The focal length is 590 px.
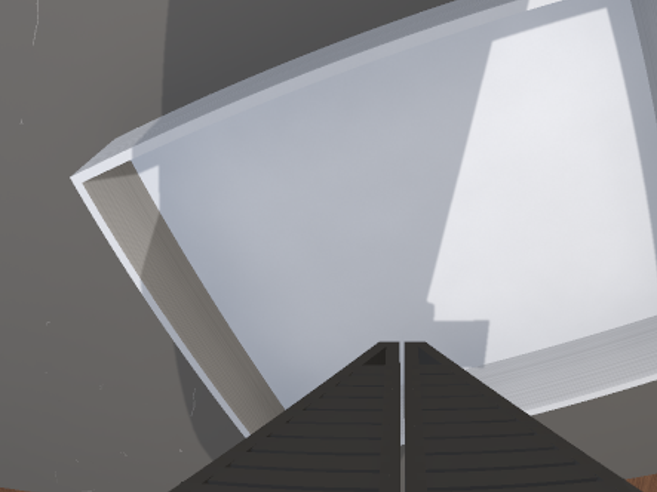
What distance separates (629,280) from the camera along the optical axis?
214 millimetres

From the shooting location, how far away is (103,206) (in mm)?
196

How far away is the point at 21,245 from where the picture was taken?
0.254m

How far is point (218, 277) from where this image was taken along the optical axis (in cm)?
24.1

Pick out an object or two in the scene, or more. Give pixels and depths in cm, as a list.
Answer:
- tray [436, 200]: 20.9 cm

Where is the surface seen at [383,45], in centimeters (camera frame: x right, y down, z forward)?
(1.4, -5.4, 15.1)

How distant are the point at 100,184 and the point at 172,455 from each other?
0.187m

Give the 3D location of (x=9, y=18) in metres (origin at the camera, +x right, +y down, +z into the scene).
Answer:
(-0.128, -0.087, 0.197)

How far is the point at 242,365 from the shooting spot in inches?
10.02

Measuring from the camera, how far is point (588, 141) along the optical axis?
0.617 ft

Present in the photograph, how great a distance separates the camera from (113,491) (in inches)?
13.92

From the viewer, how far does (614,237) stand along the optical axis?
206 millimetres
